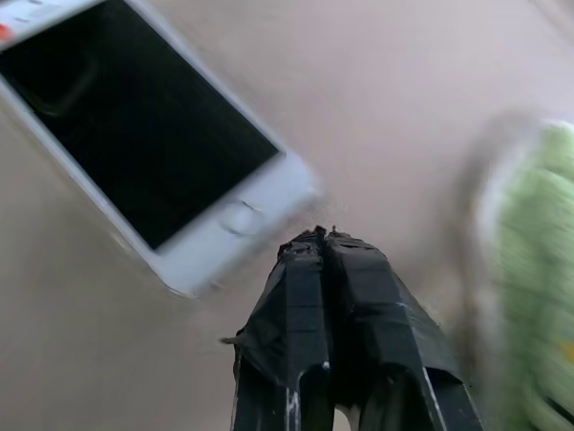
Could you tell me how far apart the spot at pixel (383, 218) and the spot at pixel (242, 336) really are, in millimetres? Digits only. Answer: 80
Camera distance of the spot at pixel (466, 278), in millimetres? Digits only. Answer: 130
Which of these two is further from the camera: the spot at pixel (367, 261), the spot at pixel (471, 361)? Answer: spot at pixel (471, 361)
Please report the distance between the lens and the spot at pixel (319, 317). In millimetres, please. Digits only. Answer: 61
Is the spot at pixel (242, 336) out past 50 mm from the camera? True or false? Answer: true
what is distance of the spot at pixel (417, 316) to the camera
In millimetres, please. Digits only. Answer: 63
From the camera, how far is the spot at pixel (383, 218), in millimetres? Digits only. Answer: 129
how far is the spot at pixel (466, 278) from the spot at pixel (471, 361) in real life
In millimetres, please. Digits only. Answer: 27
